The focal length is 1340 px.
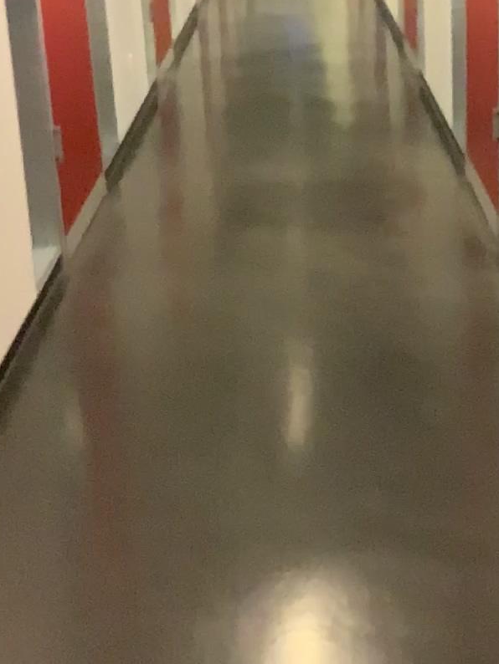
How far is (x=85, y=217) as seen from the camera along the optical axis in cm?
504

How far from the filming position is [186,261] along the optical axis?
4586mm

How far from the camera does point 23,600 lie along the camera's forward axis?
2692 millimetres

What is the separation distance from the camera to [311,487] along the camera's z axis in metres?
3.06

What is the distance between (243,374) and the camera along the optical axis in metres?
3.67

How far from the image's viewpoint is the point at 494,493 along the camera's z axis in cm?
297

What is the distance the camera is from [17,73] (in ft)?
13.3

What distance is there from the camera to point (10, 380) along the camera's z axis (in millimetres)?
3742
